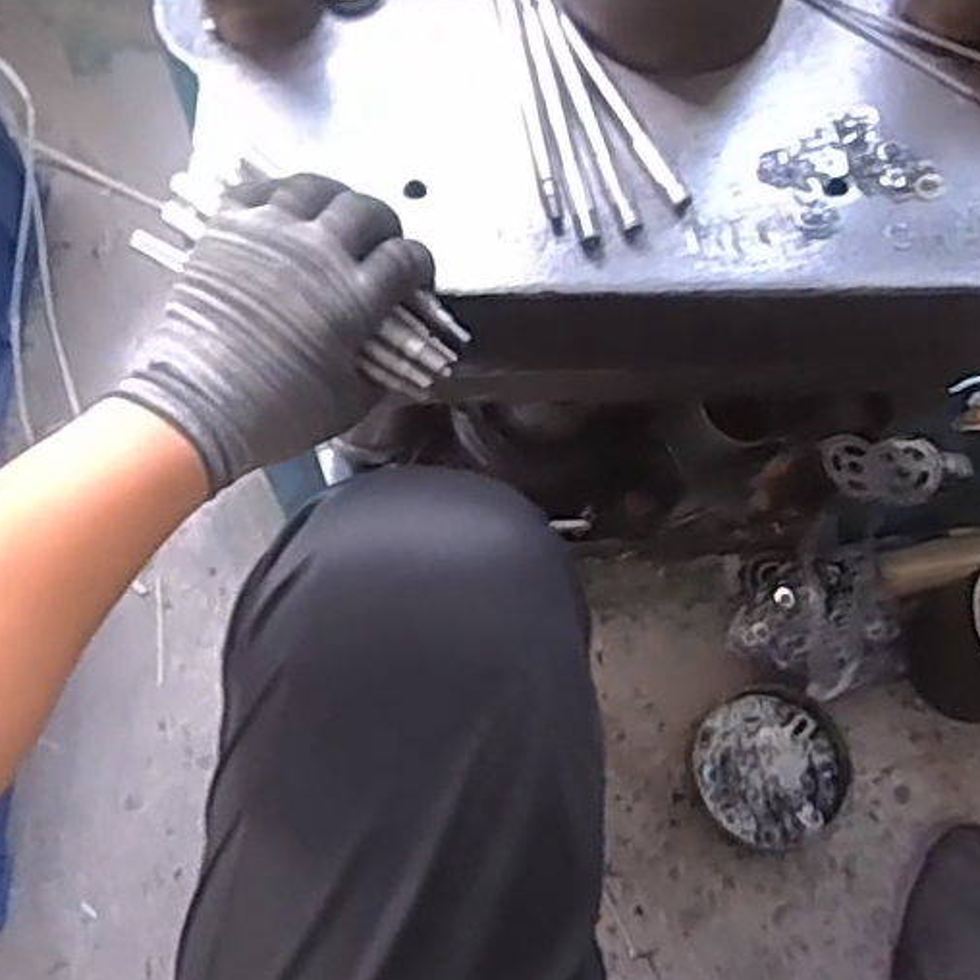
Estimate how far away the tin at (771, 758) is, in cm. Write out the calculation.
Edge pixels: (770, 685), (770, 851)
Real size: about 13.6 cm
Apparent size = 851 - 685 = 166 px
Focal length: about 1100 px
Distance from the camera = focal length * real size / apparent size = 1100 * 13.6 / 166 = 90.1 cm
